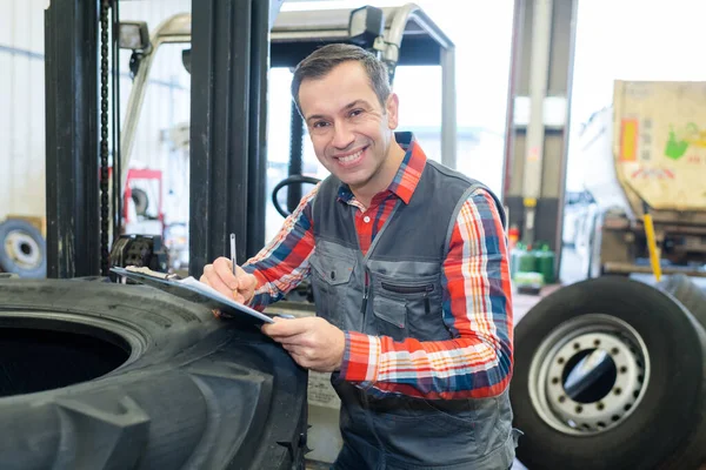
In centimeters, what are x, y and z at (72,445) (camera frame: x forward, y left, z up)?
(78, 35, -26)

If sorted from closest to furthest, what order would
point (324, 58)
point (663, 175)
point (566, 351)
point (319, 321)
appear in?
point (319, 321)
point (324, 58)
point (566, 351)
point (663, 175)

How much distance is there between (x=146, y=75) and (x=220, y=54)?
1.86m

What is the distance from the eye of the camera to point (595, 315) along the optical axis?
273cm

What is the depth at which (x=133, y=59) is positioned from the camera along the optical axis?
3.53 m

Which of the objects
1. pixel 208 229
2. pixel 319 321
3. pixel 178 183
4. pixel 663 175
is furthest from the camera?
pixel 178 183

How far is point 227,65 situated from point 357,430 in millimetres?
1127

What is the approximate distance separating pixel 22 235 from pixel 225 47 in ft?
18.9

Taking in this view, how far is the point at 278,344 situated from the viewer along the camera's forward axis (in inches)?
54.6

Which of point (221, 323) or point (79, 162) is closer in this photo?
point (221, 323)

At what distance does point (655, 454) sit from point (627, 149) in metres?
4.37

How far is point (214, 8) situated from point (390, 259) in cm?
101

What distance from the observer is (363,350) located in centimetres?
118

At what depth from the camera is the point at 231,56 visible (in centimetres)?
190

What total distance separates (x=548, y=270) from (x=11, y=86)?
23.9ft

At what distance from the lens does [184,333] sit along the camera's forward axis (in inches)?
50.6

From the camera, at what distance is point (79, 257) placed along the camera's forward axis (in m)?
2.06

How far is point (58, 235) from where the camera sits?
2041 mm

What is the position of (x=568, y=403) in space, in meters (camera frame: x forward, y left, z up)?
(2.71, -0.94, -0.73)

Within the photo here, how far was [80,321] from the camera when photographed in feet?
4.54

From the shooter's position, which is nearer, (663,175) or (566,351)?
(566,351)

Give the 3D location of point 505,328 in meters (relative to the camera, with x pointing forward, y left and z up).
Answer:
(1.25, -0.30, -0.19)

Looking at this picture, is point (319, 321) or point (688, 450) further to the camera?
point (688, 450)
